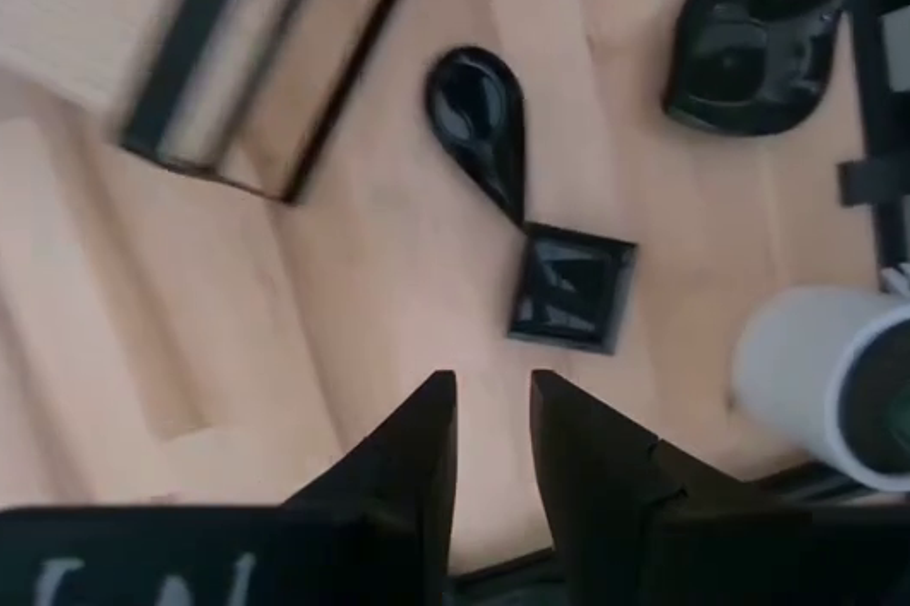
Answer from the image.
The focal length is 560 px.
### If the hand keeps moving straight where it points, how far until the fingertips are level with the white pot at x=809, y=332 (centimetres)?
Roughly 16 centimetres ahead of the tips.

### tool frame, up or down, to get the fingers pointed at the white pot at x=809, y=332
For pointing at the white pot at x=809, y=332, the required vertical shift in the end effector's frame is down.

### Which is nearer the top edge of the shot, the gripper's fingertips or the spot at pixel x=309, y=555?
The gripper's fingertips are nearer the top of the shot than the spot at pixel x=309, y=555.

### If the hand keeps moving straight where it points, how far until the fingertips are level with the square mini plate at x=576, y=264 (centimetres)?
Roughly 19 centimetres ahead of the tips.

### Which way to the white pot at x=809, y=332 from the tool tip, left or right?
The answer is right.

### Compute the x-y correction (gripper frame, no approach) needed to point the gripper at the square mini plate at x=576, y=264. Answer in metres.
It's 0.06 metres to the right and 0.03 metres down.

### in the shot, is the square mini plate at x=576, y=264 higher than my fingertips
Yes.

